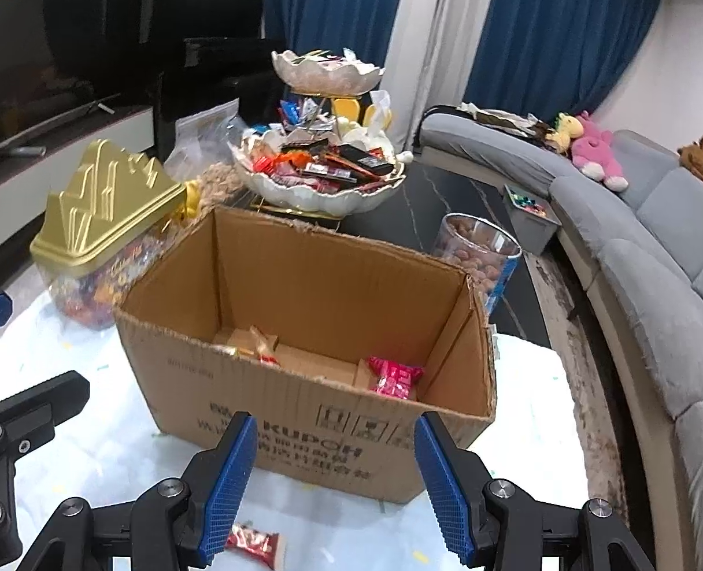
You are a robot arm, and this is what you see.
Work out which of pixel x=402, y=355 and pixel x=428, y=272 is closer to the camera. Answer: pixel x=428, y=272
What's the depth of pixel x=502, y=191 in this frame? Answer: around 69.9 inches
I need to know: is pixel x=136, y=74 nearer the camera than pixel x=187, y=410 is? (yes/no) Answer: no
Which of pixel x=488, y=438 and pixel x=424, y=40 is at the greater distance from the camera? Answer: pixel x=424, y=40
